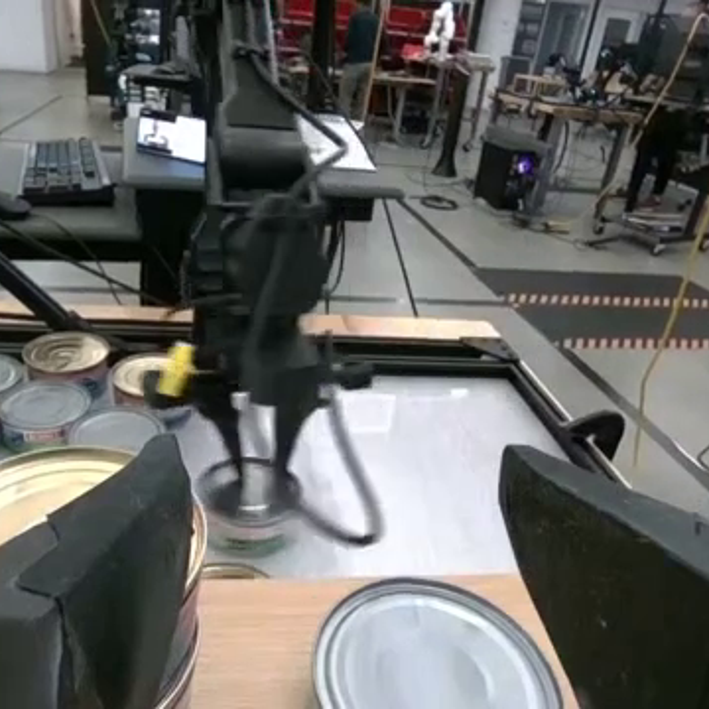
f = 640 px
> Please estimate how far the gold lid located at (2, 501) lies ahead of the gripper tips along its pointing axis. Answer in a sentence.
The forward offset of the gold lid located at (2, 501) from the gripper's fingertips along the gripper's axis is 7.8 centimetres.
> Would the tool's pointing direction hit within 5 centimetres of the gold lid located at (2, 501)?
nope
